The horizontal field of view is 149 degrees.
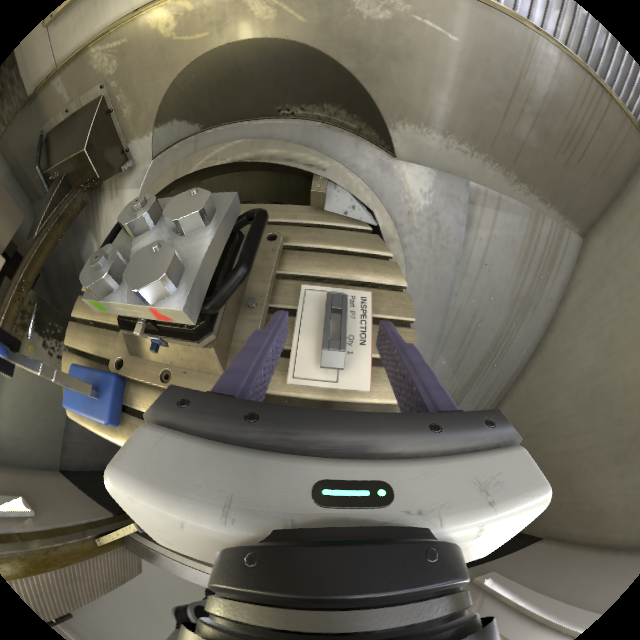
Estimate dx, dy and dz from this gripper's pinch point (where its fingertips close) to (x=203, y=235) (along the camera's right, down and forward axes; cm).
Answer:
(-13.3, -9.6, 2.0)

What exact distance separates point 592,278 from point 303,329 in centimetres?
78.3

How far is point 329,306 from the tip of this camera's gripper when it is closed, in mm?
125

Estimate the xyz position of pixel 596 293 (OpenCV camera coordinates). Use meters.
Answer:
(0.743, -0.071, 0.354)

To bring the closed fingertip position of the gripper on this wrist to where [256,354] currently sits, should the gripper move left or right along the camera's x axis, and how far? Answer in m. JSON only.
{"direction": "left", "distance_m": 0.045}

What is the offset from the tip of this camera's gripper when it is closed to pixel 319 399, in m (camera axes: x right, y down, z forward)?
(-0.012, 0.093, 0.092)

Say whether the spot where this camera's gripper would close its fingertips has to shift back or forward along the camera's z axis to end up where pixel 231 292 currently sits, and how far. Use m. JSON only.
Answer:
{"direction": "forward", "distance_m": 0.020}

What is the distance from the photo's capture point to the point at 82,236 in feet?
1.76

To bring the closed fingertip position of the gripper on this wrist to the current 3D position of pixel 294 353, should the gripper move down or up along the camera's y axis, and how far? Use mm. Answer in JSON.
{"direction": "down", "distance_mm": 36}

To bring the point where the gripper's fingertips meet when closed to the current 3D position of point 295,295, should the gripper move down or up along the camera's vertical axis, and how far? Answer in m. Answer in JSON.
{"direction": "up", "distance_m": 0.044}

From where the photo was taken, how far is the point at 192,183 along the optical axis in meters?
0.48

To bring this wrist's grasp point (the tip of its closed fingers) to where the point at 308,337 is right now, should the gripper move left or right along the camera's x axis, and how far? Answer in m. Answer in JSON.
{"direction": "left", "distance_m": 0.026}

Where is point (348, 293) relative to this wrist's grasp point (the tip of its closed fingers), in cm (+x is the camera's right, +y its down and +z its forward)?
(3.1, -4.7, 15.2)

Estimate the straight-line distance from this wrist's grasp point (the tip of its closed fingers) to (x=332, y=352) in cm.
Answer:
10.0

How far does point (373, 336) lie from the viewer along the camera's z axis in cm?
33.9

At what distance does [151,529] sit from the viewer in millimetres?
39

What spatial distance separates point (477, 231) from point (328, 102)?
1.378 feet

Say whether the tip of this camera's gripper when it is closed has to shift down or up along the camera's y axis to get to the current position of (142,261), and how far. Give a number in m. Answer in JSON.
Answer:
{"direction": "up", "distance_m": 0.061}

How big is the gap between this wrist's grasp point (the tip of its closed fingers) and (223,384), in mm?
123

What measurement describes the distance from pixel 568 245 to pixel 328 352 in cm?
74.0
